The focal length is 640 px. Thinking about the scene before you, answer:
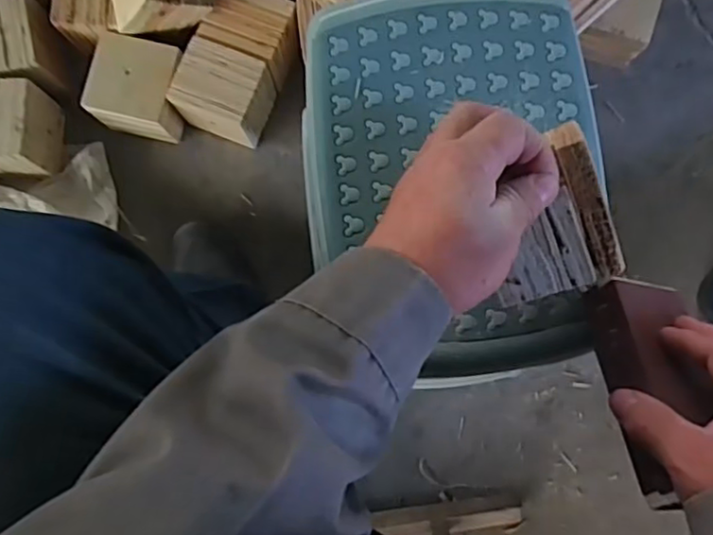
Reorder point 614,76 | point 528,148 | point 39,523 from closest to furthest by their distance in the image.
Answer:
point 39,523 → point 528,148 → point 614,76

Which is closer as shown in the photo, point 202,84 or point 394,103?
point 394,103

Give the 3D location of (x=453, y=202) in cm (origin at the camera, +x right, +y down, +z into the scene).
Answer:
(4.8, -3.2, 32.0)

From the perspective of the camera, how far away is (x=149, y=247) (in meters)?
0.79

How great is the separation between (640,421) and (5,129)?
74.7cm

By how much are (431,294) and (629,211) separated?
0.58 meters

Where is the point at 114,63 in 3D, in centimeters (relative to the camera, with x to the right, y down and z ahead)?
(-29.3, -24.7, 77.5)

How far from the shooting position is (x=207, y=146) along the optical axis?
83.7 centimetres

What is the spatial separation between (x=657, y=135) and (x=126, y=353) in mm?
719

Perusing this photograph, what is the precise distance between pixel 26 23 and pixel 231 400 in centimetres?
71.2

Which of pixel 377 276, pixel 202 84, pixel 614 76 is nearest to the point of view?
pixel 377 276

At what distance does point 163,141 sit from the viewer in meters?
0.82

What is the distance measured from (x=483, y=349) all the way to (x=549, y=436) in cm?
34.6

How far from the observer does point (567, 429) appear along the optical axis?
761 millimetres

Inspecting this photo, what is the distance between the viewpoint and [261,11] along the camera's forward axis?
0.76m

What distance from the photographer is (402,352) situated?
0.995 ft

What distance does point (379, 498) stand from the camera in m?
0.74

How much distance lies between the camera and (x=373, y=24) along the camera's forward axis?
51.0cm

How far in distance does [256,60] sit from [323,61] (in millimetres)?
262

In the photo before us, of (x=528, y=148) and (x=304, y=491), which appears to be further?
(x=528, y=148)

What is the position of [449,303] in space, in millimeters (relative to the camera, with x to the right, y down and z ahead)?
(46, 18, 317)

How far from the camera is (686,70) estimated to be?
2.674 feet

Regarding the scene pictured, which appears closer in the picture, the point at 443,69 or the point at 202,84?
the point at 443,69
